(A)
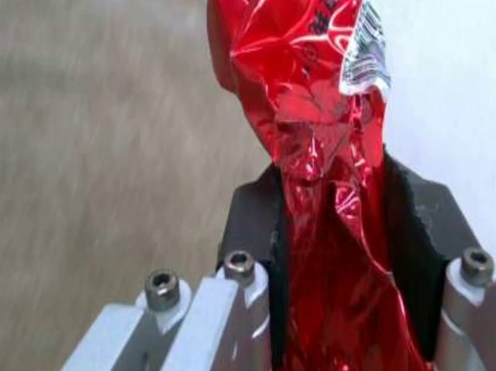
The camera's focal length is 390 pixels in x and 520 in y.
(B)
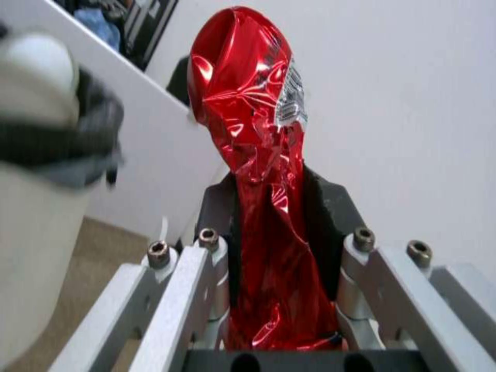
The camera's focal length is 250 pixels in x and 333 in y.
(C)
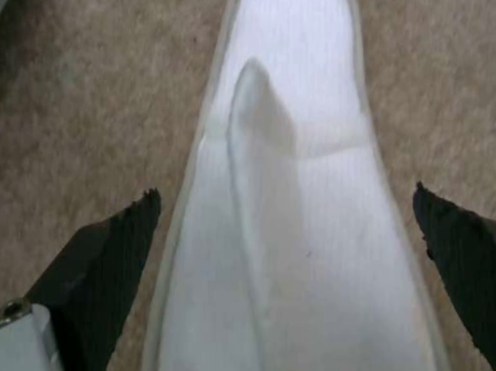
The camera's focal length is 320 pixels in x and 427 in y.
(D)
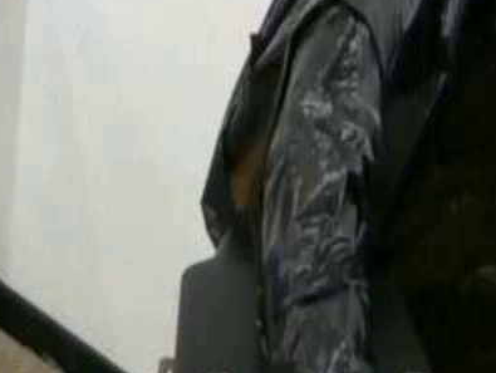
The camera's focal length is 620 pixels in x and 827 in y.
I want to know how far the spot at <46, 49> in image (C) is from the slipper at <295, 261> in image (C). 192 millimeters.
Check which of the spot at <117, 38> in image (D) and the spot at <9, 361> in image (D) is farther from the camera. The spot at <9, 361> in image (D).
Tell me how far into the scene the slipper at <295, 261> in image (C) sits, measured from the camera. 144 millimeters.
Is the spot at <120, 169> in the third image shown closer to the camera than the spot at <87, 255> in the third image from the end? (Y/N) Y.
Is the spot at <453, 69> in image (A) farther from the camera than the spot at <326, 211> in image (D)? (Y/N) Y.
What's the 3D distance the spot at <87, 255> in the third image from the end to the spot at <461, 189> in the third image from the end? 900 millimeters.
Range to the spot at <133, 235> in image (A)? 443 millimeters.
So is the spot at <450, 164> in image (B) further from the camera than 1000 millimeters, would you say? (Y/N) N.
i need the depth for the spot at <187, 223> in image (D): 753 millimeters.
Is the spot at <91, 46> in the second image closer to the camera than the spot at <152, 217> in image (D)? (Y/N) Y.
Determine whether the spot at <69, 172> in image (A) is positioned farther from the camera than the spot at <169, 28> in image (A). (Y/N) N.
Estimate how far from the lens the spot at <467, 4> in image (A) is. 425 millimeters.
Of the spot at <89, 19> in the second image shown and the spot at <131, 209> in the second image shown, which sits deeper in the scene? The spot at <89, 19> in the second image shown.
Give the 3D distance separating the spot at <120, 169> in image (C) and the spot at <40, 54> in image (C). 96 millimeters.
